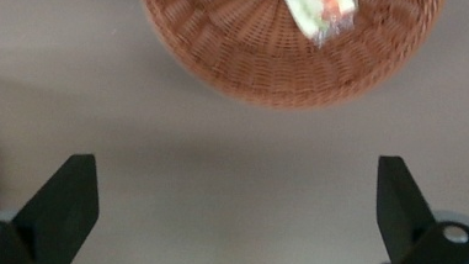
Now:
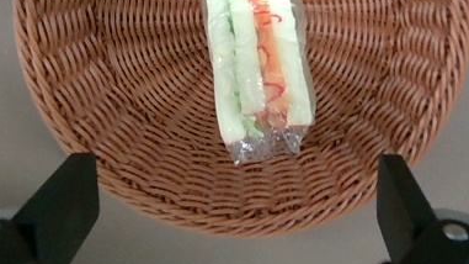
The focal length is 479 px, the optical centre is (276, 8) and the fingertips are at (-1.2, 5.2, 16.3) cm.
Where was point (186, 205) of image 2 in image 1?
[300, 91]
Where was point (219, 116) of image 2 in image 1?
[299, 24]
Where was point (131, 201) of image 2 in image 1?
[265, 105]
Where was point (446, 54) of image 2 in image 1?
out of view
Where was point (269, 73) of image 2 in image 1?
out of view
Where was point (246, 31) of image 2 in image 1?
out of view
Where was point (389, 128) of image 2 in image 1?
out of view
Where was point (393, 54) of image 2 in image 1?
out of view
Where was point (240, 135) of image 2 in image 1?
[315, 29]
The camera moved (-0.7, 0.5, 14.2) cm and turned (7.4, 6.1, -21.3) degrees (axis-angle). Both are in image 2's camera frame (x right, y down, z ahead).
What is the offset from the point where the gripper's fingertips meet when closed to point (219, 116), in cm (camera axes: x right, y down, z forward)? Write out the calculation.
Same point in image 1: (299, 24)
Lens distortion: small
Corrected for the turn = (299, 24) rotated by (-7.4, -6.1, 21.3) degrees = (230, 83)
Disparity in y = 83 - 116 = -33 px
Pixels from centre = 83 - 8 = 75 px
Depth = (focal length * move down - pixels from centre * move ahead) / disparity = (479 * 0.5 - 75 * 14.2) / (-33) = (239.5 - 1065) / (-33) = -825.5 / (-33) = 25.0 cm
Right of the camera = (x - centre x) * depth / focal length = (219 - 276) * 25.0 / 479 = -3.0 cm
Down from the camera = (y - centre y) * depth / focal length = (116 - 8) * 25.0 / 479 = 5.6 cm
Offset = (right, down, depth) - fingertips = (-3.0, 5.6, 25.0) - (-1.2, 5.2, 16.3) = (-1.8, 0.4, 8.7) cm
Between the fingers? no
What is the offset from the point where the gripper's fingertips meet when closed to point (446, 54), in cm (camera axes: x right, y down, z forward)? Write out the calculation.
Same point in image 1: out of view, so can't triangulate
Estimated depth ≈ 30.6 cm
Right of the camera = (x - centre x) * depth / focal length = (446 - 276) * 30.6 / 479 = 10.9 cm
Down from the camera = (y - centre y) * depth / focal length = (54 - 8) * 30.6 / 479 = 2.9 cm
Offset = (right, down, depth) - fingertips = (10.9, 2.9, 30.6) - (-1.2, 5.2, 16.3) = (12.1, -2.3, 14.3) cm
Between the fingers? no
